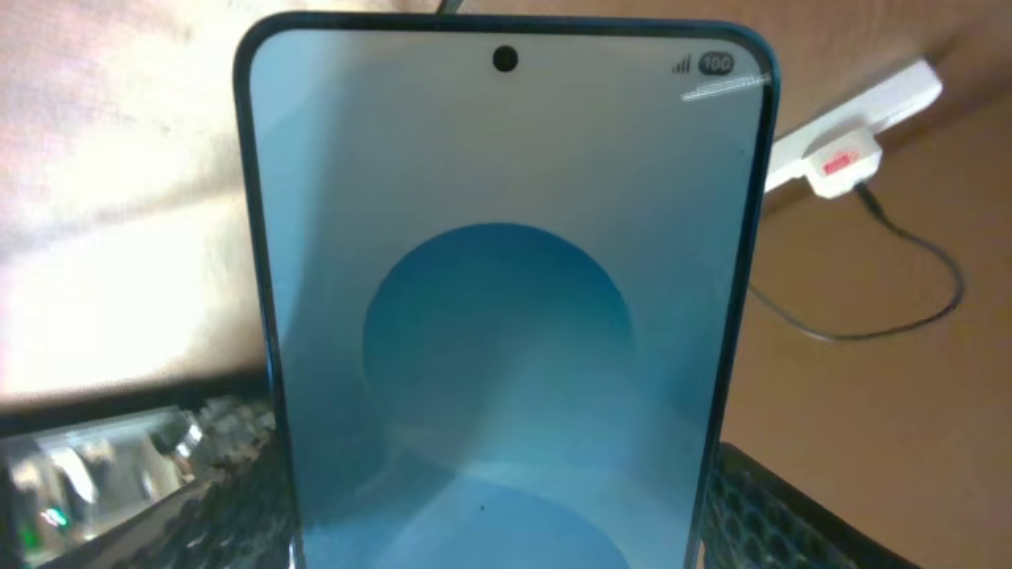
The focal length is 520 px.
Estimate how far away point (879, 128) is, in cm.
41.2
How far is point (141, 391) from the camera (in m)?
0.360
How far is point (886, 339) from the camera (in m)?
0.704
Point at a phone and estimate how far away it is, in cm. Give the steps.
Location: (503, 165)
Opposite edges: (260, 289), (742, 299)
Apparent size = √((742 − 260)² + (299 − 289)²) = 482 px
Real size ≈ 7.4 cm
Distance from the camera = focal length × real size / apparent size = 520 × 7.4 / 482 = 8.0 cm
